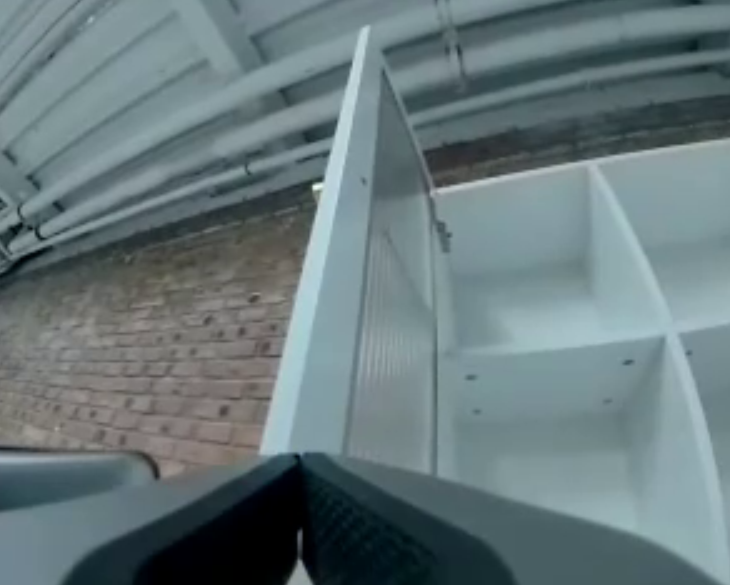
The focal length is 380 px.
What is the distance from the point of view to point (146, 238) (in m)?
1.655

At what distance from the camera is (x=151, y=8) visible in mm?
1170

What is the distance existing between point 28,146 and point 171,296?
67.09 inches

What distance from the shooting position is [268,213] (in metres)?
1.390

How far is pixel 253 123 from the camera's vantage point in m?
1.231

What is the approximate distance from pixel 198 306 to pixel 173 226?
666mm

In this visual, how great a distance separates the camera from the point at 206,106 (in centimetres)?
114.6

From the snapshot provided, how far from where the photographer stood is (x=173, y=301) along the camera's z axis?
1253 mm

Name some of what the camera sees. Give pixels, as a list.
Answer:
- door (361, 298)
- open white cabinet (691, 356)

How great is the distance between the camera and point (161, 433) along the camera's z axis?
0.909 metres

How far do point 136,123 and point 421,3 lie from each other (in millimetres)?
1468

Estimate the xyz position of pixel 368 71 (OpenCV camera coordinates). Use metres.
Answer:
(0.009, -0.236, 0.368)

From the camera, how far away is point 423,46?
1.065 meters

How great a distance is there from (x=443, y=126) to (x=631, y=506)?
1.175 meters

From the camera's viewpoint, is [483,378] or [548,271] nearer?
[483,378]

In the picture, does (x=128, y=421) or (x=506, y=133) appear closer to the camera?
(x=128, y=421)

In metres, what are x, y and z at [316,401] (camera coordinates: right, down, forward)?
(-0.020, 0.046, 0.155)

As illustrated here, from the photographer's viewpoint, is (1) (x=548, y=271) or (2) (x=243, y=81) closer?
(1) (x=548, y=271)
